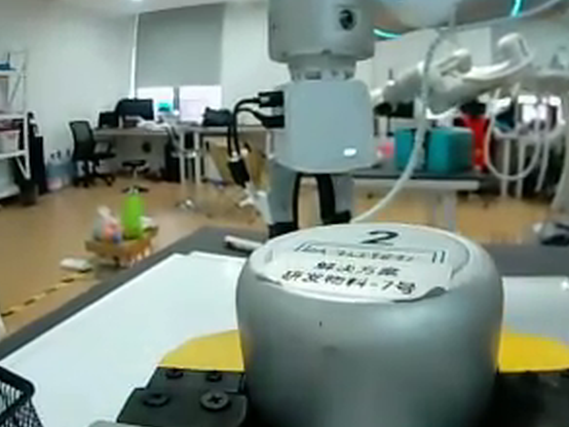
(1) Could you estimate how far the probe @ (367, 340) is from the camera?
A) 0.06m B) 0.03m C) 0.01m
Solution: A) 0.06m
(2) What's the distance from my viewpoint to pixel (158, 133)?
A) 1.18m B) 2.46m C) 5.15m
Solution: C) 5.15m
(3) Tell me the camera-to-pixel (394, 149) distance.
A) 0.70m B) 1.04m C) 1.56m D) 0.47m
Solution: C) 1.56m
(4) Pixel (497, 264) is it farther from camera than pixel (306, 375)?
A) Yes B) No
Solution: A) Yes
